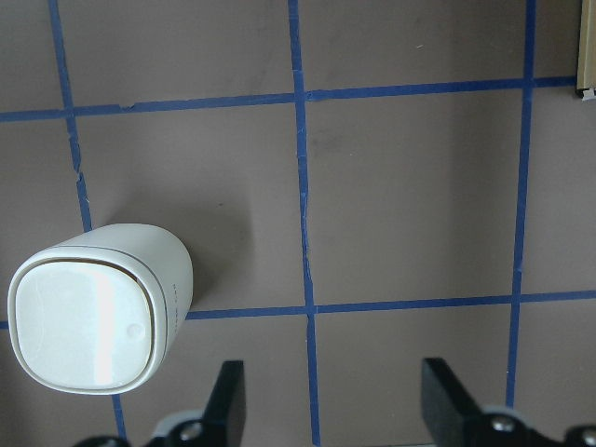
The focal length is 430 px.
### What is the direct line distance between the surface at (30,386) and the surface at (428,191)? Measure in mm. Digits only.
530

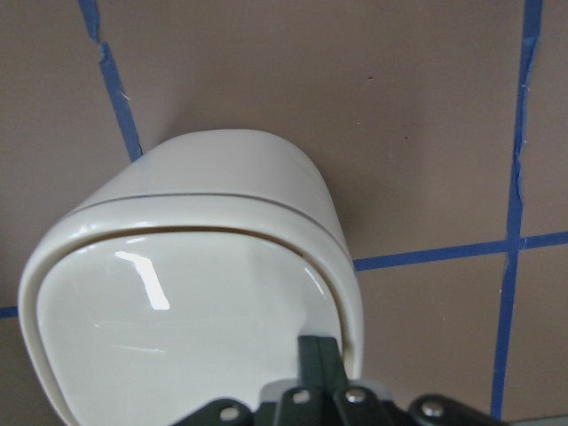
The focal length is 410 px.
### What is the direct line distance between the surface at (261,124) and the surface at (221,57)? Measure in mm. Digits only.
45

